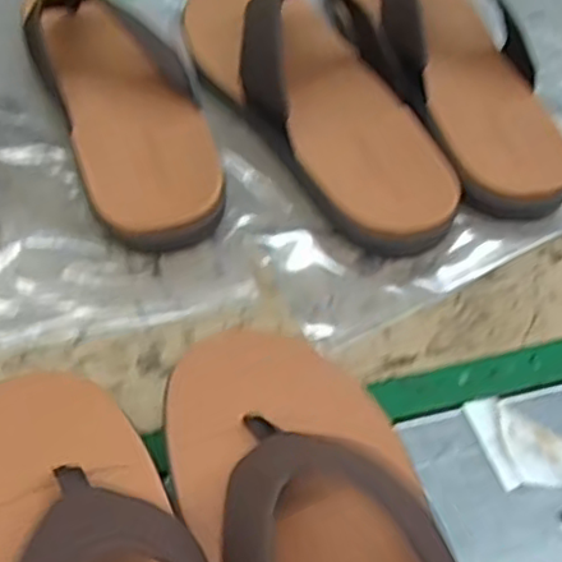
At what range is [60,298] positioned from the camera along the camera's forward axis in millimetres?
455

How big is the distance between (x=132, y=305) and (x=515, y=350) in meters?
0.23

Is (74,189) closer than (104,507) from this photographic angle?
No

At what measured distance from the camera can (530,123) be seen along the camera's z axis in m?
0.54

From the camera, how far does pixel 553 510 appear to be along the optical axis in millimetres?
386

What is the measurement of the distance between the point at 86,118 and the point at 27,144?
0.203 ft

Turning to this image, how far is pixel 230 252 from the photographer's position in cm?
48.4

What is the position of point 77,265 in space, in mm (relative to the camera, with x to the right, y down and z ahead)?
(-124, -10, 474)

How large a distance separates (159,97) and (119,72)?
38 mm

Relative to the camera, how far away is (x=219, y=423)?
1.264ft

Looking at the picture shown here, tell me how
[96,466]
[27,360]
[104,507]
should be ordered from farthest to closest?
[27,360] > [96,466] > [104,507]

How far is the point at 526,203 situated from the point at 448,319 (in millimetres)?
103

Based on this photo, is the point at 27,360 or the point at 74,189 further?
the point at 74,189

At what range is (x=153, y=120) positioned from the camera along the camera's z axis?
0.51 metres

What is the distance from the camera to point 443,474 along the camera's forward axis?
392mm

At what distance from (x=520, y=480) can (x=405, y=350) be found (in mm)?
96

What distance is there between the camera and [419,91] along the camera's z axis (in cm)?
53.3

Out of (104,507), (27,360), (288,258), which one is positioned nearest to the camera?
(104,507)

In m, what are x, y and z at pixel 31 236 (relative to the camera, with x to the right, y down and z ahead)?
(-0.155, -0.027, 0.482)

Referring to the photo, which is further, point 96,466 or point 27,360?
point 27,360

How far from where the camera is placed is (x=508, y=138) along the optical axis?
20.90 inches

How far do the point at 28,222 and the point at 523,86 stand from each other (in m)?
0.36

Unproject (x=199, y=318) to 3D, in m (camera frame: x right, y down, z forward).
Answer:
(-0.047, 0.022, 0.450)
